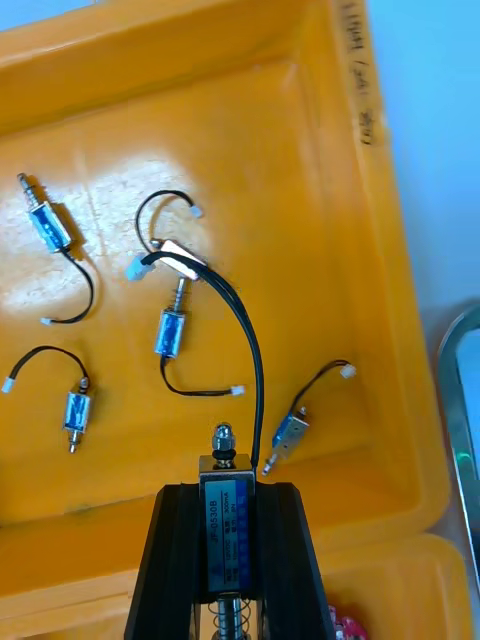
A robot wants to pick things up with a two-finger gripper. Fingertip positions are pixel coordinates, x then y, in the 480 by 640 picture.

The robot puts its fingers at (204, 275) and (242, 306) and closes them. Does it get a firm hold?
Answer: No

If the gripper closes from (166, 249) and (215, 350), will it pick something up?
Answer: No

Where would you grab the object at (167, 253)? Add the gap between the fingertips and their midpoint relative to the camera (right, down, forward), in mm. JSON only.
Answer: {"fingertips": [[141, 323], [243, 278]], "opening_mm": 73, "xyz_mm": [-25, -6, 256]}

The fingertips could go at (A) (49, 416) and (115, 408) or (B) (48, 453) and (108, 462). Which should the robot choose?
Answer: A

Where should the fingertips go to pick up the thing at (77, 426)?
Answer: [[55, 407], [105, 420]]

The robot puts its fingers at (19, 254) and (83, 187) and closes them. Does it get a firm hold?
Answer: Yes

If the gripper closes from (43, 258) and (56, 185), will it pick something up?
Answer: Yes

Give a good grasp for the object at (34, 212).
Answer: [[28, 235], [75, 206]]

